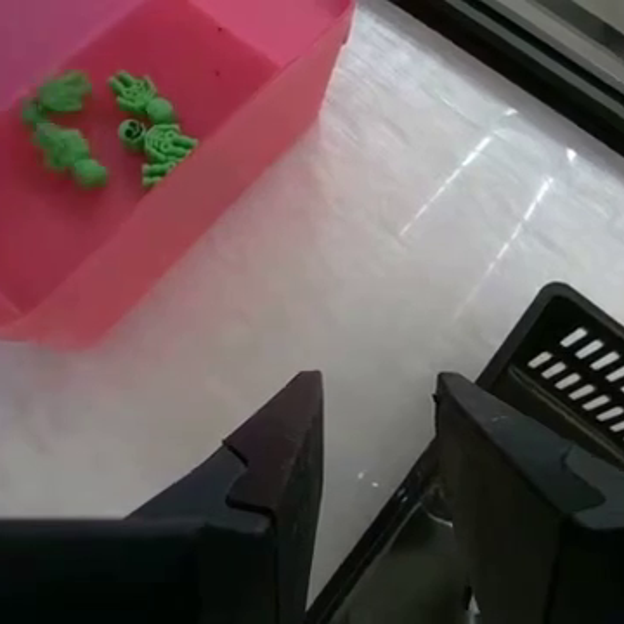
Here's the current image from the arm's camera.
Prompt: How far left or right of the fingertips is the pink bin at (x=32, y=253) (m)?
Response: Left: 0.140 m

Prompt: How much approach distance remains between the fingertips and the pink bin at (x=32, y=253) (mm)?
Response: 133 mm

